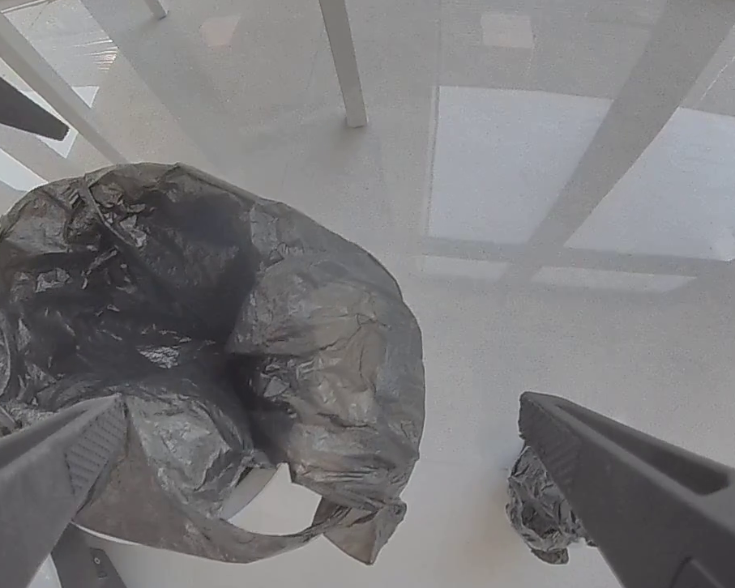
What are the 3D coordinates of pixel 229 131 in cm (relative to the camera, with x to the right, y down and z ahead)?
(-19.2, -22.2, 53.1)

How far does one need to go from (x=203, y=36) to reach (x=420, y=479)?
72.0 cm

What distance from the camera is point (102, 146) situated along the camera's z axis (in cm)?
45.0

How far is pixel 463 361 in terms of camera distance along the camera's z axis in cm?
43.6

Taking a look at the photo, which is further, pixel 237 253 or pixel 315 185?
pixel 315 185

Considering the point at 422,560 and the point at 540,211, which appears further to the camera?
the point at 540,211

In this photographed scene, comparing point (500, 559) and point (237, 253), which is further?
point (500, 559)

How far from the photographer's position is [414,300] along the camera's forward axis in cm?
45.5

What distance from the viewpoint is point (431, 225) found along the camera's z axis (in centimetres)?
47.1

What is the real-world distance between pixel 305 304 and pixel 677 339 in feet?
1.378

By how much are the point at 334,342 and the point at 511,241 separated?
12.53 inches

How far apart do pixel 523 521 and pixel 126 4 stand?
1.038 meters

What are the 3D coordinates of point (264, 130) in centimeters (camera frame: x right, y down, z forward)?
(-13.9, -21.8, 52.6)

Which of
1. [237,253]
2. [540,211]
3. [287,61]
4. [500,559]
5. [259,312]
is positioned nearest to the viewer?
[259,312]

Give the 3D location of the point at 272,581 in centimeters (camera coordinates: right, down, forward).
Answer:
(-8.8, 30.5, 40.2)

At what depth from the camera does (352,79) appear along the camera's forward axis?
1.389ft

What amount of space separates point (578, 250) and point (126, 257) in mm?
442

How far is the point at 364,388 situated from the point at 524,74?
50.5 cm

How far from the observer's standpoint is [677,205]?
439mm

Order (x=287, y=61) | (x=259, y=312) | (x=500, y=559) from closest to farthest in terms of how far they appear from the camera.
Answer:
(x=259, y=312), (x=500, y=559), (x=287, y=61)

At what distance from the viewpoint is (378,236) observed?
1.556ft

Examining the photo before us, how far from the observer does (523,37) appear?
20.39 inches

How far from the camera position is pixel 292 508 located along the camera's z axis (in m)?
0.422
